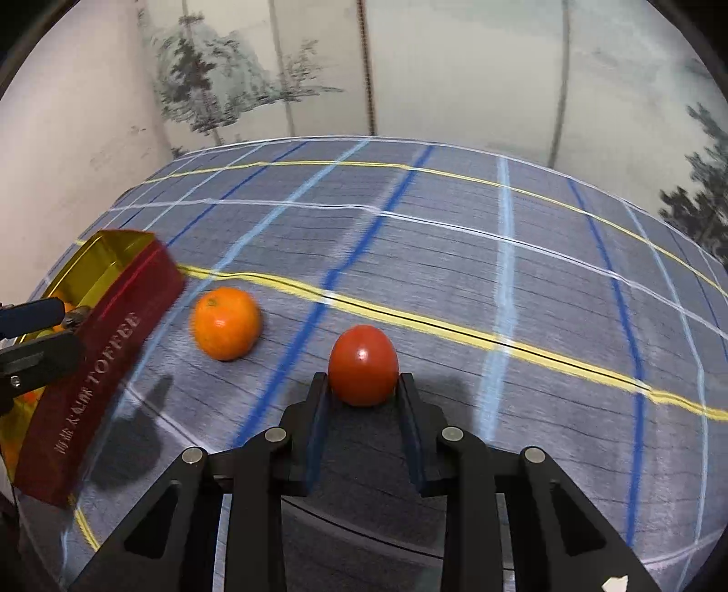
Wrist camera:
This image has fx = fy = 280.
width (the red tomato) (millimeters): 28
depth of the orange mandarin (millimeters): 128
camera depth of the red tomato (millimeters): 102
